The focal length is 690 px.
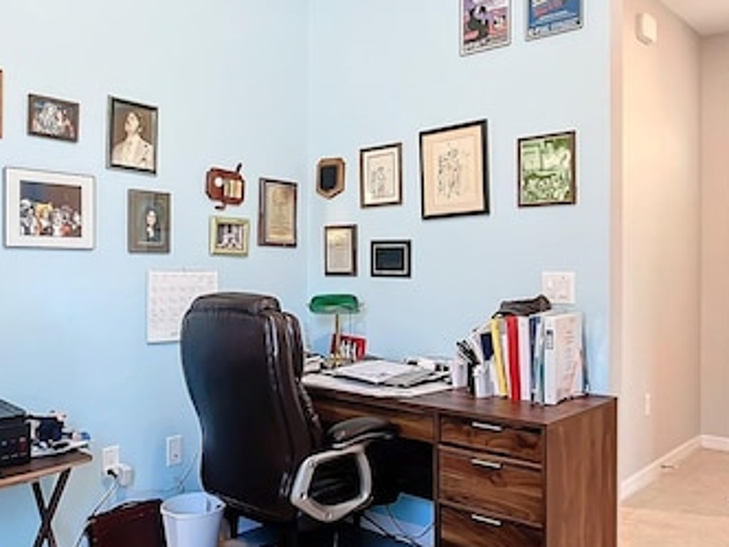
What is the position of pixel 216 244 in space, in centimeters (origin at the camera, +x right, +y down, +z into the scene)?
(-70, -13, 313)

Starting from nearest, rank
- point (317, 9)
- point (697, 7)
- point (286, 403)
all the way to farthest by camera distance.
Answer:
1. point (286, 403)
2. point (317, 9)
3. point (697, 7)

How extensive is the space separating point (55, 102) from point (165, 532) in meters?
1.75

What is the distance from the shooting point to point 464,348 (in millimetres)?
2697

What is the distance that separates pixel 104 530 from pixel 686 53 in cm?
451

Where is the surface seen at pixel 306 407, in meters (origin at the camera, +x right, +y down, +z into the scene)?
(-0.19, 0.42, 2.19)

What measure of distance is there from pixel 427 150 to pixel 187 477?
5.94 feet

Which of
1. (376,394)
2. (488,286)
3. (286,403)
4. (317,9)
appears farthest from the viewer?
(317,9)

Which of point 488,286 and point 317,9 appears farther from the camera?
point 317,9

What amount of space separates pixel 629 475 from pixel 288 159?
2.53 metres

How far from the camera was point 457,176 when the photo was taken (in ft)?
10.2

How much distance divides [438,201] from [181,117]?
120 centimetres

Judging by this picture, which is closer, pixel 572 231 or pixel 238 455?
pixel 238 455

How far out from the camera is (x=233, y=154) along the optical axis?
10.5 feet

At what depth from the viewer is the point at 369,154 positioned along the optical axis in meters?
3.40

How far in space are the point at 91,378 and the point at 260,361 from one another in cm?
89

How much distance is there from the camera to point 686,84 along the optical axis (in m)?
4.86

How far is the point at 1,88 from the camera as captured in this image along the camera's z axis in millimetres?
2274

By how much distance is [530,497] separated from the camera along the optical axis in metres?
2.25

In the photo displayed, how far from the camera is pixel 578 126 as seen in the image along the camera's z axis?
110 inches

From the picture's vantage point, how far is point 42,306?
7.95 feet

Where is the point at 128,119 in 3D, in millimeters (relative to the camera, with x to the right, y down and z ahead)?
(-979, -636, 2719)
